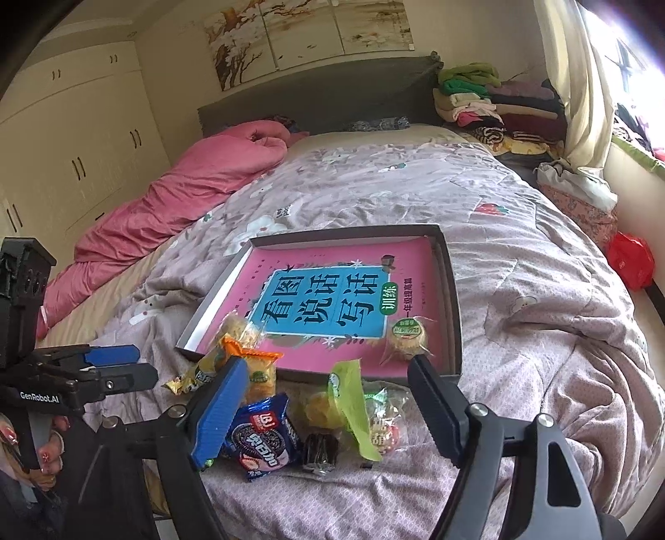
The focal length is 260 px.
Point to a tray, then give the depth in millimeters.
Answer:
[453,316], 227 millimeters

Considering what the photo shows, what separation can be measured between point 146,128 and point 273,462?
3.208 metres

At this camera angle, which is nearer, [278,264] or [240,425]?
[240,425]

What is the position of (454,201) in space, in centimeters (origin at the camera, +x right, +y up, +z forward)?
(24.8, 17.7, 44.4)

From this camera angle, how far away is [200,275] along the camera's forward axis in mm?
378

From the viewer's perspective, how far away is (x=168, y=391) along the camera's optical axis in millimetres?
239

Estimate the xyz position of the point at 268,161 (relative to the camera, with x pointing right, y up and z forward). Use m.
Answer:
(-0.242, 0.515, 0.906)

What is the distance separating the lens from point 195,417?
0.069 meters

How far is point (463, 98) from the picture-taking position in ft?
3.664

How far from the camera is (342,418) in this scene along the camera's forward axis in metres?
0.176

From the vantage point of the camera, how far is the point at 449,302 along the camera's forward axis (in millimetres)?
247

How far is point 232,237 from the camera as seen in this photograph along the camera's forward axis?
1.595ft

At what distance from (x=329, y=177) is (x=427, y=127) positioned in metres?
1.188

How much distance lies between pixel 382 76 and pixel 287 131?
0.921 meters

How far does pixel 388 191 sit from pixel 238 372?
1.789ft

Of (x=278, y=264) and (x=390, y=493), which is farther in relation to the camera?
(x=278, y=264)

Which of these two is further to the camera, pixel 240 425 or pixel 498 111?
pixel 498 111

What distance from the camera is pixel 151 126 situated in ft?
6.196

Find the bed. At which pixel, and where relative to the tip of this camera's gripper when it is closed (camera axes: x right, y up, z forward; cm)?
[540, 316], offset (23.5, 0.8, 8.4)
